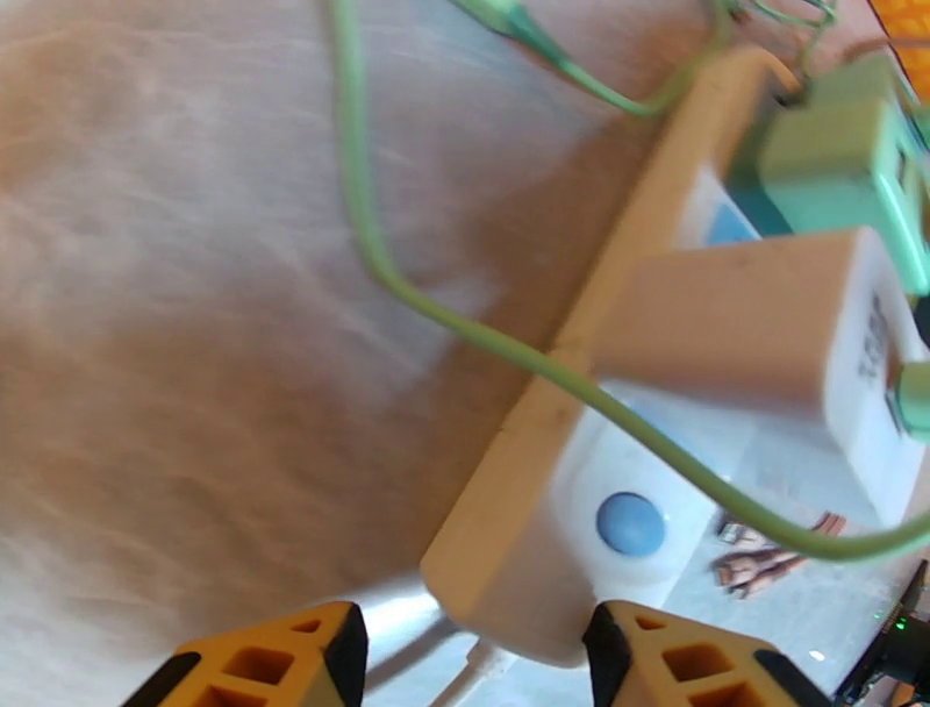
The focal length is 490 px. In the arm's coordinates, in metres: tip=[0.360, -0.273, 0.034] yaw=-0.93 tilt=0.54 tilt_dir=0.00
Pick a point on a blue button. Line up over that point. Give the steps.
Blue button: at (631, 522)
Spot straight below the gripper: (483, 612)
Offset right in the picture: about 0.030 m
Offset up in the picture: about 0.017 m
Picture right, in the arm's axes = (cos(yaw), sin(yaw)) = (cos(-0.93), sin(-0.93)) = (0.598, -0.802)
Picture up, in the arm's axes = (-sin(yaw), cos(yaw)) = (0.802, 0.598)
Move = offset right * picture right + offset up * picture up = 0.030 * (0.598, -0.802) + 0.017 * (0.802, 0.598) = (0.032, -0.014) m
Target = tip + move = (0.360, -0.273) + (0.032, -0.014) = (0.392, -0.287) m
Distance to move = sqrt(0.032^2 + (-0.014)^2) = 0.035 m
Lined up already (within 0.02 m)? 0.035 >= 0.02, so no
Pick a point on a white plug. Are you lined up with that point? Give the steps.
White plug: at (743, 313)
Spot straight below the gripper: (483, 612)
Offset right in the picture: about 0.028 m
Offset up in the picture: about 0.059 m
Picture right, in the arm's axes = (cos(yaw), sin(yaw)) = (cos(-0.93), sin(-0.93)) = (0.598, -0.802)
Picture up, in the arm's axes = (-sin(yaw), cos(yaw)) = (0.802, 0.598)
Move = offset right * picture right + offset up * picture up = 0.028 * (0.598, -0.802) + 0.059 * (0.802, 0.598) = (0.064, 0.013) m
Target = tip + move = (0.360, -0.273) + (0.064, 0.013) = (0.424, -0.260) m
Distance to move = sqrt(0.064^2 + 0.013^2) = 0.065 m
Lined up (within 0.02 m)? 0.065 >= 0.02, so no
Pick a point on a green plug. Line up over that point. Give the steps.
Green plug: at (837, 163)
Spot straight below the gripper: (483, 612)
Offset right in the picture: about 0.062 m
Offset up in the picture: about 0.092 m
Picture right, in the arm's axes = (cos(yaw), sin(yaw)) = (cos(-0.93), sin(-0.93)) = (0.598, -0.802)
Picture up, in the arm's axes = (-sin(yaw), cos(yaw)) = (0.802, 0.598)
Move = offset right * picture right + offset up * picture up = 0.062 * (0.598, -0.802) + 0.092 * (0.802, 0.598) = (0.111, 0.005) m
Target = tip + move = (0.360, -0.273) + (0.111, 0.005) = (0.471, -0.268) m
Distance to move = sqrt(0.111^2 + 0.005^2) = 0.111 m
Lined up already (within 0.02 m)? 0.111 >= 0.02, so no
